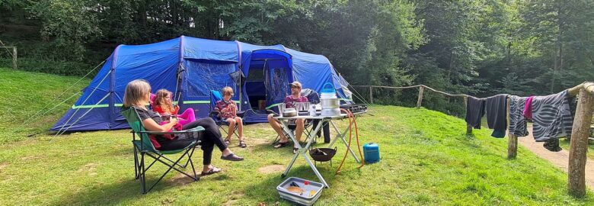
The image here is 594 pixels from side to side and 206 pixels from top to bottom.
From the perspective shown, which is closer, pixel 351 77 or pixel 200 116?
pixel 200 116

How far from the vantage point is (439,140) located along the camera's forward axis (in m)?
4.77

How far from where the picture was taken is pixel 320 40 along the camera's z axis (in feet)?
40.2

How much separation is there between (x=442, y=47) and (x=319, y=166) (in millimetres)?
13311

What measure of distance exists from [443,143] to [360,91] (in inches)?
288

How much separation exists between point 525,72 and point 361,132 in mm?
15381

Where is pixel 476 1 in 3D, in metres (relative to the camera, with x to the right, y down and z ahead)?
(8.03, -4.52, 13.40)

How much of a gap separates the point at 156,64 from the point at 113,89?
85cm

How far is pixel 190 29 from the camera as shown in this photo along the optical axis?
12703 mm

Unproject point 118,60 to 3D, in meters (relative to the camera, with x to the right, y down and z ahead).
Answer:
(-3.28, -0.78, 5.49)

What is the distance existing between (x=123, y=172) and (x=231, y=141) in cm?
160

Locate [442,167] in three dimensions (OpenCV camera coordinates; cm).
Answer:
(146, 65, 302)

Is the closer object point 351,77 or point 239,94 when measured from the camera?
point 239,94

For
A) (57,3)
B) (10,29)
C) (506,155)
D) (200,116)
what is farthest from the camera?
(10,29)

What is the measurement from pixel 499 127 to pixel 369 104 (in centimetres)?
686

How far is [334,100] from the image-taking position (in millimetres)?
2555

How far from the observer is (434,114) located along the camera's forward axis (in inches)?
309

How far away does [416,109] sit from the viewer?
8945 mm

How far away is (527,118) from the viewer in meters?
3.32

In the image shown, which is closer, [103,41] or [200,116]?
[200,116]

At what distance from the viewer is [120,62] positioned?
547 centimetres

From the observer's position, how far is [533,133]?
2.96 metres

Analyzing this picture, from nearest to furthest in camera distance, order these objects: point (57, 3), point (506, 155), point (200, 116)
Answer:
point (506, 155) < point (200, 116) < point (57, 3)
